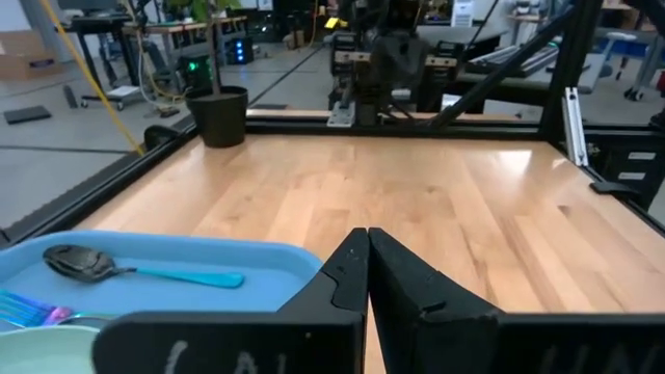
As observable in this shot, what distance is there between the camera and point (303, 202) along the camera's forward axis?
474 mm

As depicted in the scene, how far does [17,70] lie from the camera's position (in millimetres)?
4778

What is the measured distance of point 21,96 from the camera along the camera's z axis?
4.41 meters

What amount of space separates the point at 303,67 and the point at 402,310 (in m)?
5.56

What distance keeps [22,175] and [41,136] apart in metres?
0.95

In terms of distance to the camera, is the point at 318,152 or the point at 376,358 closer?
the point at 376,358

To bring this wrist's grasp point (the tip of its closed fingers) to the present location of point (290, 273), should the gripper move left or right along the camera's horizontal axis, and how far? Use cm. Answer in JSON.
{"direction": "left", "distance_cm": 5.6}

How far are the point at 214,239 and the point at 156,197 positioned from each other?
0.19 meters

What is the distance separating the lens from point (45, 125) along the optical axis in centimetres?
345.6

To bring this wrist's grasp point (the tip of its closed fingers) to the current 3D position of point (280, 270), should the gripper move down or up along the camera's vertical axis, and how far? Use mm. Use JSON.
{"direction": "down", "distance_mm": 64}

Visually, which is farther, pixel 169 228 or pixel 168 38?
pixel 168 38

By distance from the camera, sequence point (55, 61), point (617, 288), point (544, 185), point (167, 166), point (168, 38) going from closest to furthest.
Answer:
point (617, 288)
point (544, 185)
point (167, 166)
point (168, 38)
point (55, 61)

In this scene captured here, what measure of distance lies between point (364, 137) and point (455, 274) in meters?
0.40

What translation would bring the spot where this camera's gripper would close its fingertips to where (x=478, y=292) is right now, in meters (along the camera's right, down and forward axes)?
(0.127, 0.078, 0.212)

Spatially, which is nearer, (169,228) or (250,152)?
(169,228)

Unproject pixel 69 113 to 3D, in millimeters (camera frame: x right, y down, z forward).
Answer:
(-3045, -881, 3806)

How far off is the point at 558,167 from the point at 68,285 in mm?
691

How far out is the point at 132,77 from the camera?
399.0 cm

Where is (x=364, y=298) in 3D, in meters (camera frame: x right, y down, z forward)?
(0.006, 0.021, 0.065)

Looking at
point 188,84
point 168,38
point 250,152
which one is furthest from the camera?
point 188,84

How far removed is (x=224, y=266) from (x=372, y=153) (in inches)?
13.89

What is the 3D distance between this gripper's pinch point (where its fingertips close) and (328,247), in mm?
280

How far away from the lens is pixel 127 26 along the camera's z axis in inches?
136.12

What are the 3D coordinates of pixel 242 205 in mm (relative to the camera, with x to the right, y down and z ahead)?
(-130, 20, 471)

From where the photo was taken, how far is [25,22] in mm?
4755

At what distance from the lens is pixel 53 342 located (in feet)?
0.83

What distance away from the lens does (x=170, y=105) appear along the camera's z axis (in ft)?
12.49
